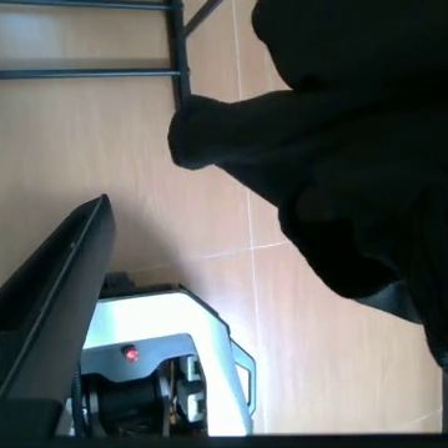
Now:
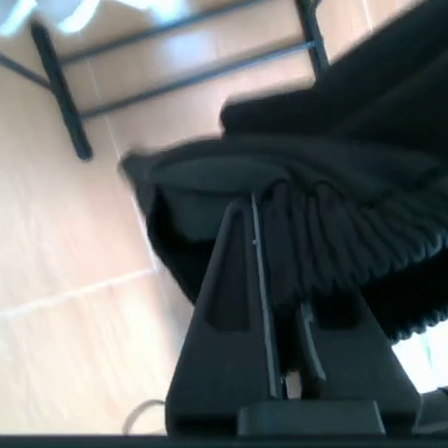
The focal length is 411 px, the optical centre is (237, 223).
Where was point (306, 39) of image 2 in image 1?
[171, 66]
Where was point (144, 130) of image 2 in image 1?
out of view
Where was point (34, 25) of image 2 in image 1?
out of view
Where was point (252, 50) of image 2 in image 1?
[107, 61]
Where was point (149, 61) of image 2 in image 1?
out of view
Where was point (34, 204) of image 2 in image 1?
out of view
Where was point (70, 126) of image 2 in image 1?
out of view
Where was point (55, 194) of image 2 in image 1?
out of view
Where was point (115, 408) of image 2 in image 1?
out of view
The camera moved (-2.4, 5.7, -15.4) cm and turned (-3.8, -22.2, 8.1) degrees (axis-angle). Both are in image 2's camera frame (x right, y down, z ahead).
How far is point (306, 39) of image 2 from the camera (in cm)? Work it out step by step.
Match in image 1: (171, 66)
Lens distortion: small
Corrected for the turn = (171, 66) rotated by (3.8, 22.2, -8.1) degrees = (308, 33)
Disparity in y = 33 - 39 = -6 px, too small to triangulate
Depth by eye ≈ 119.3 cm
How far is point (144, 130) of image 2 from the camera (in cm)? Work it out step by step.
Match in image 1: out of view, so can't triangulate
Depth by eye ≈ 121.0 cm
